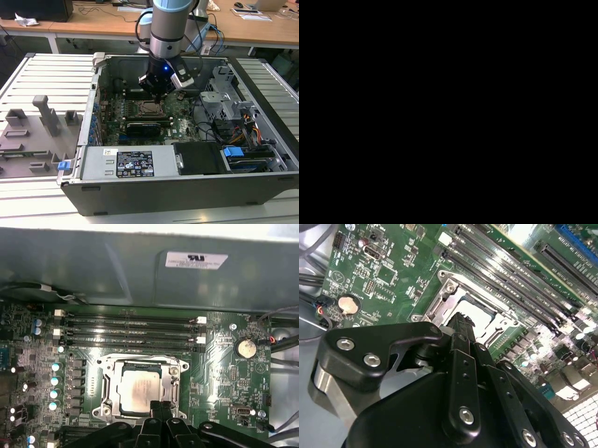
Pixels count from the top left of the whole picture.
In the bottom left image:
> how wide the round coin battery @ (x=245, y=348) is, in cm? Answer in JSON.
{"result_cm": 2}
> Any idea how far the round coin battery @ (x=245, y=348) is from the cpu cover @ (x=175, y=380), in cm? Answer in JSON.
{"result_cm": 8}
